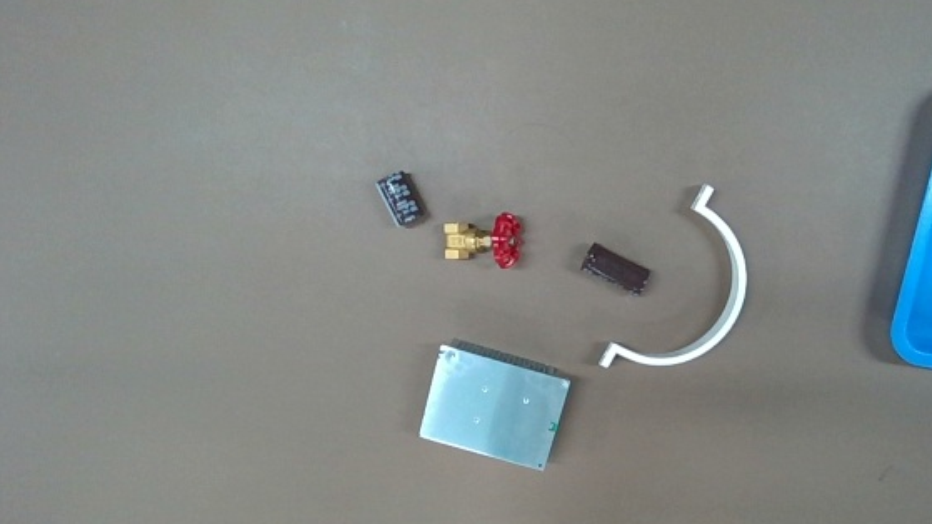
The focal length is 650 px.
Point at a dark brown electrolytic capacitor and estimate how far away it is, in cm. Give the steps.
Pixel: (604, 264)
Edge pixels: (588, 255), (646, 285)
Apparent span = √((646 − 588)² + (285 − 255)²) = 65 px
True span ≈ 6.3 cm
Depth = focal length × true span / apparent span = 650 × 6.3 / 65 = 63.0 cm
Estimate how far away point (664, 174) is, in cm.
62.0
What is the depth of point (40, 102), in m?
0.634
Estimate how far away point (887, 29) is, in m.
0.581
